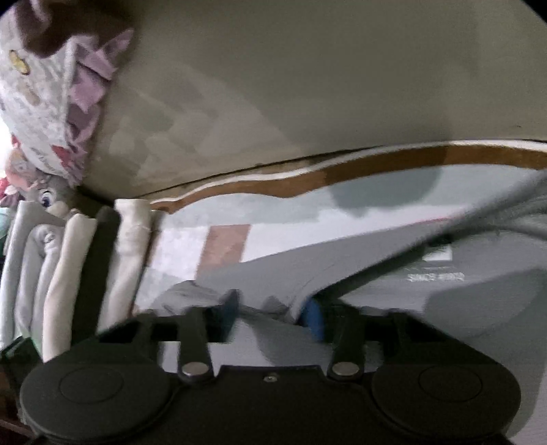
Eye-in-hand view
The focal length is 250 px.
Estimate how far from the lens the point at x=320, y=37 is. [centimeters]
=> That's 10.1cm.
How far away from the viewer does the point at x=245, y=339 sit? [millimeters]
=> Depth: 147mm.
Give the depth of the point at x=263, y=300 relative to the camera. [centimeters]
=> It's roughly 15.7cm from the lens.
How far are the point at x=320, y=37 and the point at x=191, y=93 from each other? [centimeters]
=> Estimated: 11.3cm.
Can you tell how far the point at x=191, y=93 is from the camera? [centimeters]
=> About 17.1cm.
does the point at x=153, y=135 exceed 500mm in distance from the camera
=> no
